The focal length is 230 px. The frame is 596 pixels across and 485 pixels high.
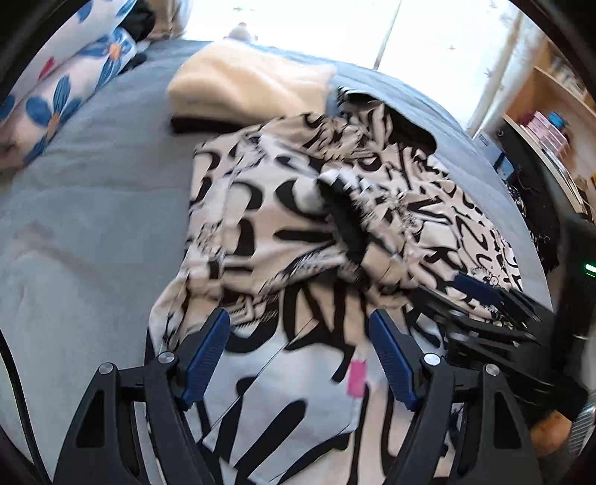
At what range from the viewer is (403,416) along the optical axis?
0.523 feet

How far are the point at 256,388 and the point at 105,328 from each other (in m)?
0.157

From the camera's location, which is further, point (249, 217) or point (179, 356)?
point (249, 217)

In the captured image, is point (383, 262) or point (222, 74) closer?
point (383, 262)

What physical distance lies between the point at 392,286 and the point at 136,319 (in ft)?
0.827

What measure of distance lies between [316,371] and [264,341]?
49 mm

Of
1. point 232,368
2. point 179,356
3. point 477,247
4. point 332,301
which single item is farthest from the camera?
point 477,247

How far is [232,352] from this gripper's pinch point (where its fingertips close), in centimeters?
7.6

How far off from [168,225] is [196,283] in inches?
3.67

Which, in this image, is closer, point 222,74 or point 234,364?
point 234,364

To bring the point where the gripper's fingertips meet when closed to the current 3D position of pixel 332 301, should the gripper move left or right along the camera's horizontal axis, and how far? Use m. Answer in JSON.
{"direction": "right", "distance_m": 0.036}

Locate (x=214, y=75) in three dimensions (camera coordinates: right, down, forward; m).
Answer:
(-0.136, -0.297, 0.283)

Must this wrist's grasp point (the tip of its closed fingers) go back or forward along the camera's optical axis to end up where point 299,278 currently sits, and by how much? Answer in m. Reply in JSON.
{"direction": "forward", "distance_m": 0.078}

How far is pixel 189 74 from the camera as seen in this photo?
268 mm

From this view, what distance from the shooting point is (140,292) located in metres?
0.183

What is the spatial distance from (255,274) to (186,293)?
0.064 meters

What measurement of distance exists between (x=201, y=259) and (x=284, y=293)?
82 mm

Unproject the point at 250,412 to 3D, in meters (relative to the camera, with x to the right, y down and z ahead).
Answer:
(-0.033, 0.118, 0.136)

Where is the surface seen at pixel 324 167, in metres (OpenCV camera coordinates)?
(0.041, -0.119, 0.310)

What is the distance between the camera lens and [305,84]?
328 mm

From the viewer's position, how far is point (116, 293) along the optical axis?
17.4 cm

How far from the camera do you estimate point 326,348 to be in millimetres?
185

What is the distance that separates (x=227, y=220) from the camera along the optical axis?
0.743ft

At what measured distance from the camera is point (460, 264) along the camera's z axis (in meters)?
0.280

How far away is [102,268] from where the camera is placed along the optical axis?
179mm

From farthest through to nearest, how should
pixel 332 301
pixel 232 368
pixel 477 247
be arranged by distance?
pixel 477 247
pixel 332 301
pixel 232 368

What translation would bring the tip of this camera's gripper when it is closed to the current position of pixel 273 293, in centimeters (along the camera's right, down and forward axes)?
(-1.9, 0.3, 7.5)
